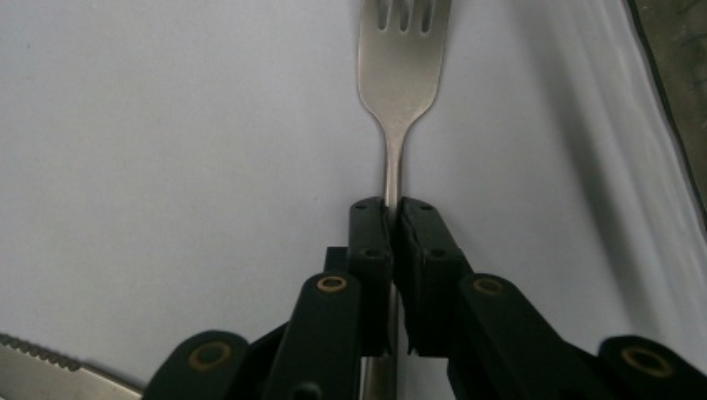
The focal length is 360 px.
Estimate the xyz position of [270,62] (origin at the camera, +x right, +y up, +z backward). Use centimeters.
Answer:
(-2.3, 3.8, -10.0)

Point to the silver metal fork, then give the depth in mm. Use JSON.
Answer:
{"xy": [399, 75], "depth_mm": 101}

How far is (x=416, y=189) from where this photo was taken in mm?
104

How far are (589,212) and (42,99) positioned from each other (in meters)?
0.160

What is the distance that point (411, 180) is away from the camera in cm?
10.4

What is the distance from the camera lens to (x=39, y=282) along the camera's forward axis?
10.7cm

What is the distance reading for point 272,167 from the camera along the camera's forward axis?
10.4 centimetres

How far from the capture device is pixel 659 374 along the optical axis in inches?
2.03

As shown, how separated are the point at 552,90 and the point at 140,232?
12.5 centimetres

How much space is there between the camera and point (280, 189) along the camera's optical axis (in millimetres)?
105

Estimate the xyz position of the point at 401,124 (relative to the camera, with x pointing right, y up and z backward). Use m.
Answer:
(0.013, 0.021, -0.103)

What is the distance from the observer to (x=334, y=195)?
105mm

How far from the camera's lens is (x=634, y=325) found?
11.2 centimetres

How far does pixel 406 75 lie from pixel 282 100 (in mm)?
35

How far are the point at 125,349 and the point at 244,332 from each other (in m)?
0.037
